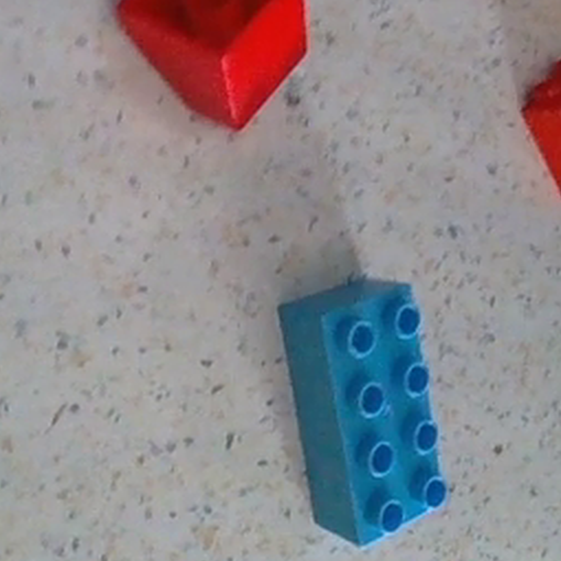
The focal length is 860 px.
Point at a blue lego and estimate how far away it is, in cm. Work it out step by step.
Position in the image: (359, 375)
Edge pixels: (299, 423), (429, 401)
Apparent size = √((429 - 299)² + (423 - 401)²) = 132 px
Real size ≈ 3.6 cm
Distance from the camera = focal length × real size / apparent size = 860 × 3.6 / 132 = 23.5 cm
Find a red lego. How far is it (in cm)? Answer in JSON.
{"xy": [212, 14], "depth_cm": 19.7}
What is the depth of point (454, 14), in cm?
26.8
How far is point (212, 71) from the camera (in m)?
0.194
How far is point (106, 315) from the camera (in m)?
0.204
